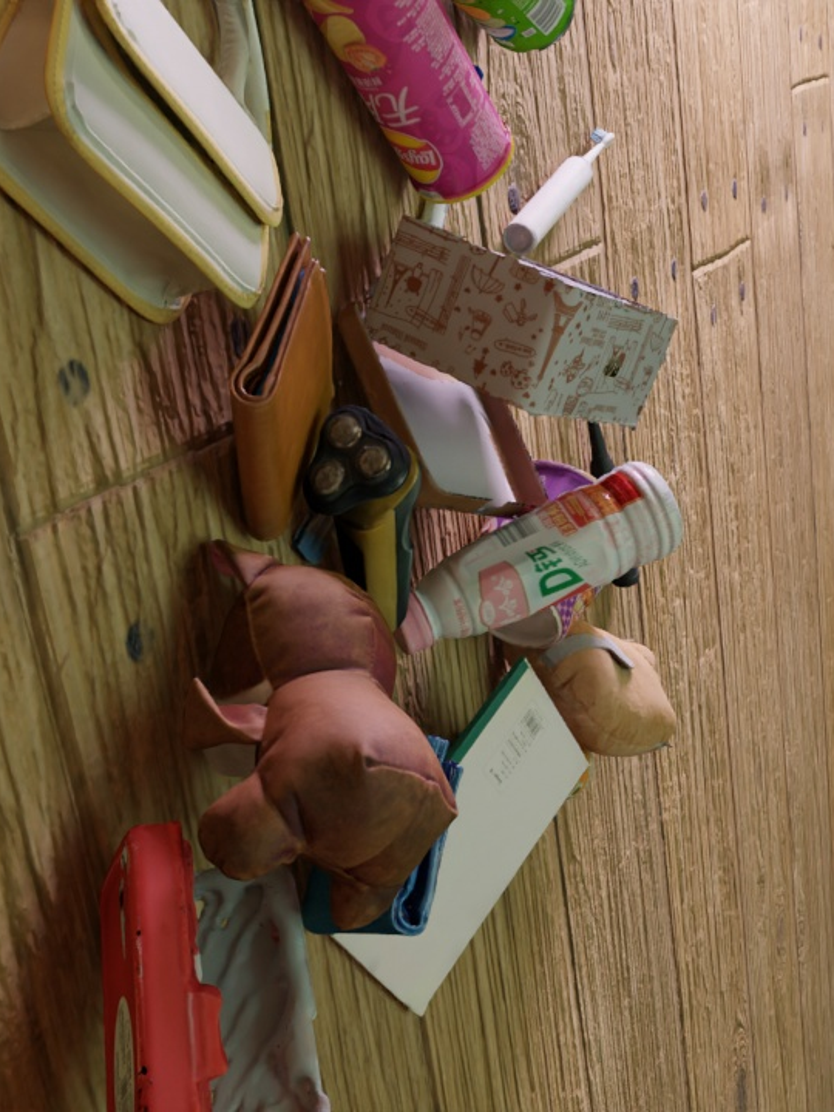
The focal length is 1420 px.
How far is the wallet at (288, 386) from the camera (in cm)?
72.8
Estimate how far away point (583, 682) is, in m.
1.070
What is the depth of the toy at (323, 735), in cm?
69.4
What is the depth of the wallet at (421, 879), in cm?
78.3
